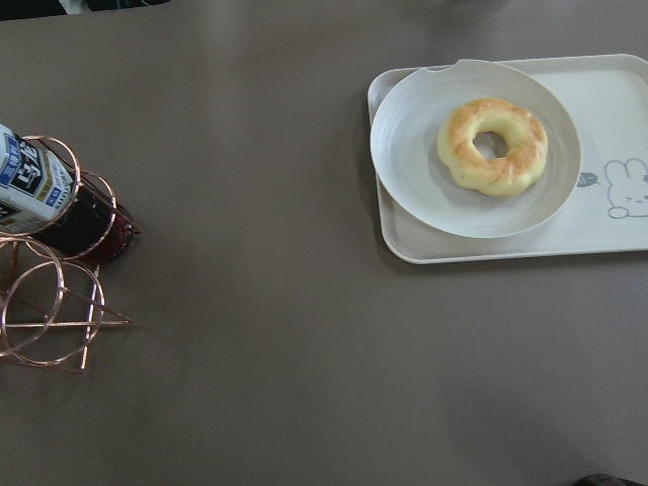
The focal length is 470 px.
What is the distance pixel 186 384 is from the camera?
1.357 ft

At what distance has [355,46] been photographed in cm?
54.4

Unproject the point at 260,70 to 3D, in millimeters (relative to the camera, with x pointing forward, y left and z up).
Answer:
(538, 73, 200)

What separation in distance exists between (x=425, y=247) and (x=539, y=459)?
0.199 metres

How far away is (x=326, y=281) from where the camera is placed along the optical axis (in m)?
0.441

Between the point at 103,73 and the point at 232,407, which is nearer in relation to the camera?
the point at 232,407

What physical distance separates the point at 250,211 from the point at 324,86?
0.554ft

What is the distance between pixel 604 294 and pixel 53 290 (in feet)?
1.695

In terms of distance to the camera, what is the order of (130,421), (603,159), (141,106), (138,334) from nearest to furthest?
(130,421)
(138,334)
(603,159)
(141,106)

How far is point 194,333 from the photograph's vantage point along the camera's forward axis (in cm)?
43.0

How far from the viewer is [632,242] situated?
441mm

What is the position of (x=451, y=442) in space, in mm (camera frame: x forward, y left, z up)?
(386, -104, -162)

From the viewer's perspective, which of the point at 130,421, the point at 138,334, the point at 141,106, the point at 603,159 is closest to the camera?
the point at 130,421

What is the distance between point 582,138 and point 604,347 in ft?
0.712

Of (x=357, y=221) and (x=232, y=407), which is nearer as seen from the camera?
(x=232, y=407)

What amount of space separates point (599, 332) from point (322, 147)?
0.314 meters

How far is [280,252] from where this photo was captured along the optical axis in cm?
45.5

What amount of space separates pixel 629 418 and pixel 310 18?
524mm

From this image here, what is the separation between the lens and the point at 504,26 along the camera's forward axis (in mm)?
546

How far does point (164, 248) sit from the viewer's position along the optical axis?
462mm

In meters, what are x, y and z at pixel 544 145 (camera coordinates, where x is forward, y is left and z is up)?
(0.460, -0.215, 0.098)

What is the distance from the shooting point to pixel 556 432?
385mm
